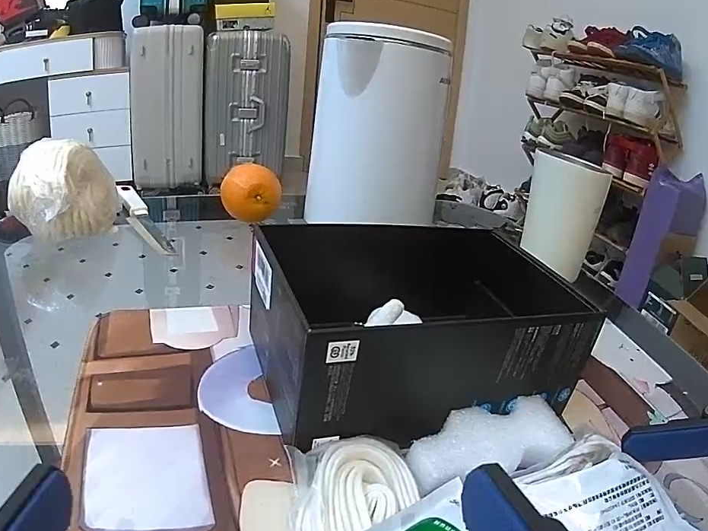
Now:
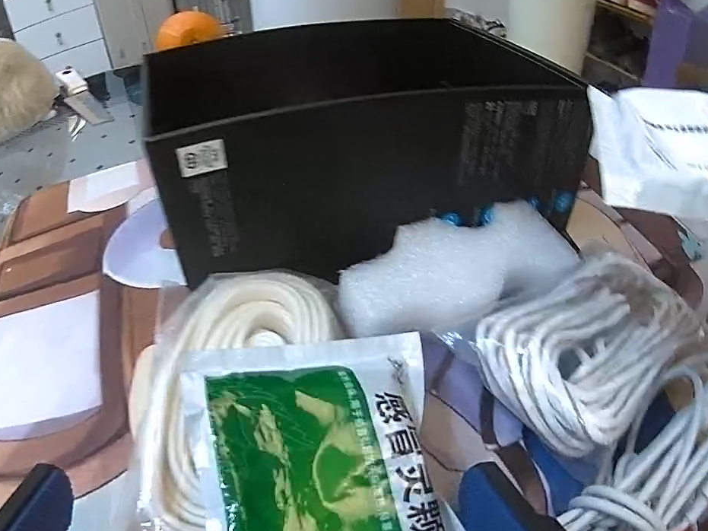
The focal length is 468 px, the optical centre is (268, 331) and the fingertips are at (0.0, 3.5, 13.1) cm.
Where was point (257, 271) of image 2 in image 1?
[355, 437]
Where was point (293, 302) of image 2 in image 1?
[389, 465]
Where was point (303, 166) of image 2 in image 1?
[404, 365]
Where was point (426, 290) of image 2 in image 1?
[470, 459]
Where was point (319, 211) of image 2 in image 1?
[404, 396]
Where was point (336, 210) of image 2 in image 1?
[412, 394]
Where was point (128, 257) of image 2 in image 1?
[220, 399]
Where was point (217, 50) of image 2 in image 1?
[316, 236]
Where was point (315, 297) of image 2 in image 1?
[401, 462]
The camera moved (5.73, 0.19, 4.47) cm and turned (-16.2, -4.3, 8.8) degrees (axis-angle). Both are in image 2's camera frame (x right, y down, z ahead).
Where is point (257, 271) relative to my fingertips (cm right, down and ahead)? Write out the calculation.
Same point in image 1: (355, 437)
Lens distortion: small
With the camera's turn undone = (355, 437) rotated by (16.2, 4.3, -8.8) degrees = (395, 287)
Parallax in x = 395 - 257 = 138 px
Pixels from centre = 395 - 268 = 127 px
Depth = (focal length × move right - pixels from centre × move ahead) / parallax = (468 × 5.73 - 127 × 4.47) / 138 = (2681.64 - 567.69) / 138 = 2113.95 / 138 = 15.3 cm
Right of the camera = (x - centre x) × depth / focal length = (257 - 268) × 15.3 / 468 = -0.4 cm
Down from the camera = (y - centre y) × depth / focal length = (271 - 331) × 15.3 / 468 = -2.0 cm
Offset = (right, down, depth) - fingertips = (-0.4, -2.0, 15.3) - (0.0, 3.5, 13.1) = (-0.4, -5.5, 2.2) cm
Between the fingers? no
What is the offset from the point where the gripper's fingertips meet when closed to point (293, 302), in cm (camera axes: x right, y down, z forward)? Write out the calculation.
Same point in image 1: (389, 465)
Lens distortion: small
With the camera's turn undone = (389, 465) rotated by (16.2, 4.3, -8.8) degrees = (432, 309)
Parallax in x = 432 - 293 = 139 px
Pixels from centre = 432 - 268 = 164 px
Depth = (focal length × move right - pixels from centre × move ahead) / parallax = (468 × 5.73 - 164 × 4.47) / 139 = (2681.64 - 733.08) / 139 = 1948.56 / 139 = 14.0 cm
Right of the camera = (x - centre x) × depth / focal length = (293 - 268) × 14.0 / 468 = 0.7 cm
Down from the camera = (y - centre y) × depth / focal length = (302 - 331) × 14.0 / 468 = -0.9 cm
Offset = (right, down, depth) - fingertips = (0.7, -0.9, 14.0) - (0.0, 3.5, 13.1) = (0.7, -4.4, 0.9) cm
Between the fingers? no
